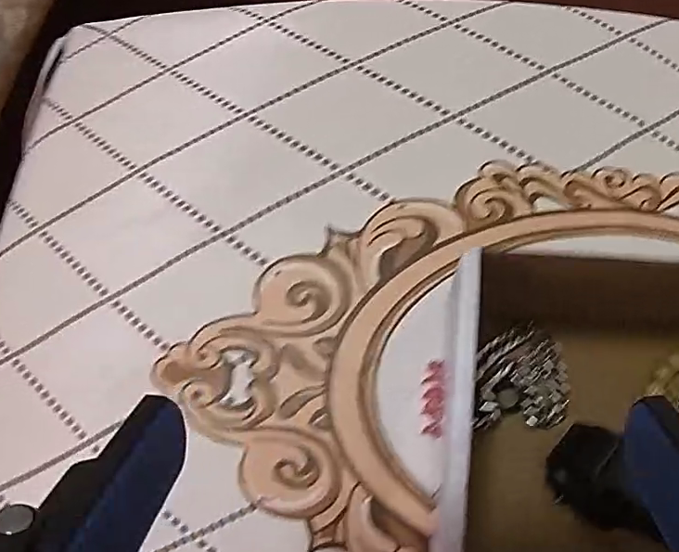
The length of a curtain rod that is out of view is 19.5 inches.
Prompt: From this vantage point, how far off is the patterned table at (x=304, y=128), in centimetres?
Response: 27.9 cm

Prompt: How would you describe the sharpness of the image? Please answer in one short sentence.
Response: The image is somewhat soft and lacks fine detail.

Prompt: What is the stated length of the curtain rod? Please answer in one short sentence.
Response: The stated length of the curtain rod is 19.5 inches.

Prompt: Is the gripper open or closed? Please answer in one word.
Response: Open

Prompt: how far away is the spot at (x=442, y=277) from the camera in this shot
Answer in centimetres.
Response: 24.6 cm

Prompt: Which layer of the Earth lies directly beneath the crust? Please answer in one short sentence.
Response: The mantle lies directly beneath the Earth's crust.

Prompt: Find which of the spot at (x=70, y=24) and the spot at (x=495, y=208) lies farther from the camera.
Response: the spot at (x=70, y=24)

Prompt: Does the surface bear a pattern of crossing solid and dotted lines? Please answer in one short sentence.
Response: Yes, the surface bears crossing solid and dotted lines.

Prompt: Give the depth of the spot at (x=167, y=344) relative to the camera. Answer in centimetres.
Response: 24.6 cm

